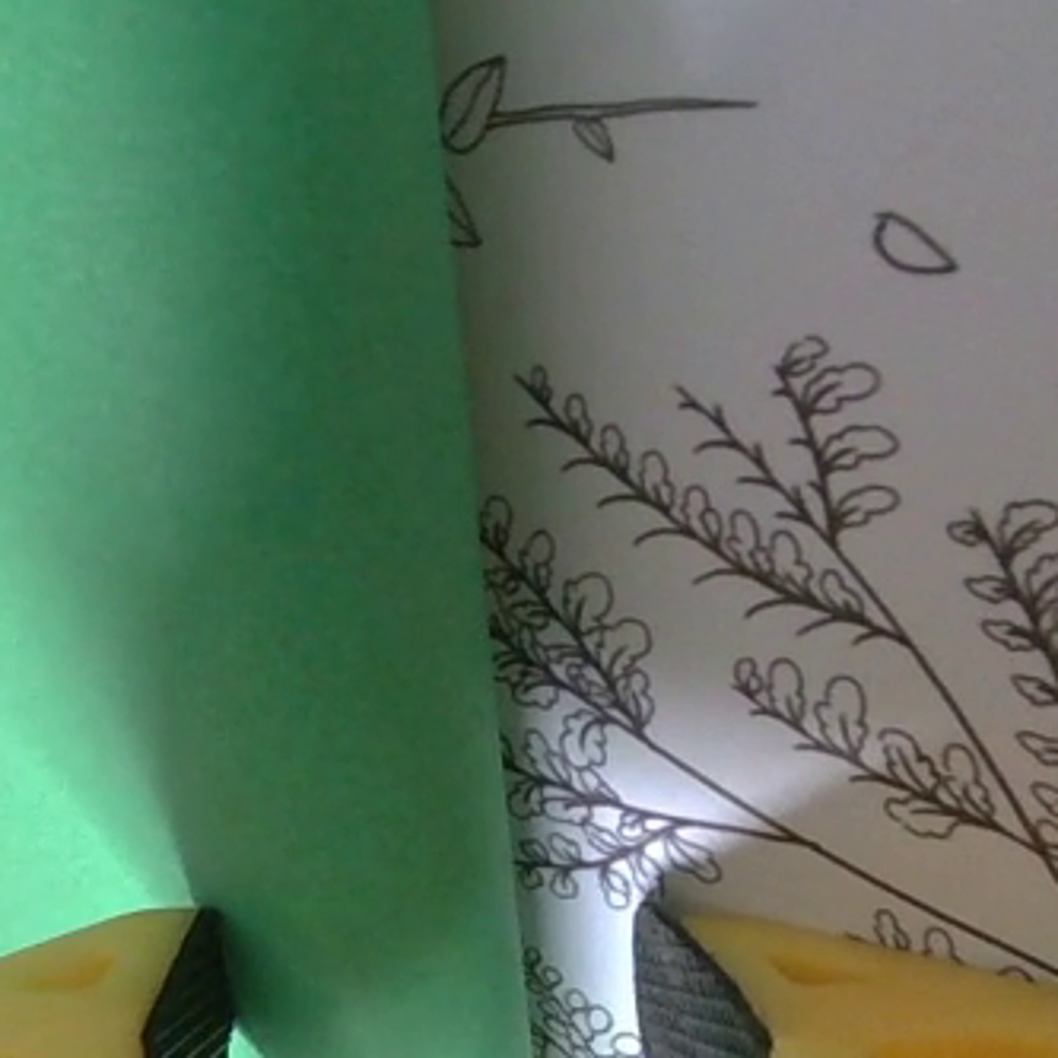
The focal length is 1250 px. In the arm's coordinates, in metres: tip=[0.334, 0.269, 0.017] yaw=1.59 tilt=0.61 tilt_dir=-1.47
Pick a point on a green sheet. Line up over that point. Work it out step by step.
Green sheet: pixel (7, 39)
Going straight down, the gripper lands at: (454, 957)
Error right in the image ≈ -0.022 m
Error up in the image ≈ 0.065 m
Image right, in the arm's axes = (cos(yaw), sin(yaw)) = (cos(1.59), sin(1.59)) = (-0.019, 1.000)
Image up, in the arm's axes = (-sin(yaw), cos(yaw)) = (-1.000, -0.019)
Move = error right × image right + error up × image up = -0.022 × (-0.019, 1.000) + 0.065 × (-1.000, -0.019) = (-0.065, -0.023) m
New position = tip + move = (0.334, 0.269) + (-0.065, -0.023) = (0.269, 0.246) m
Distance to move = √((-0.065)² + (-0.023)²) = 0.069 m
Lined up to begin with (within 0.02 m)? 0.069 ≥ 0.02, so no
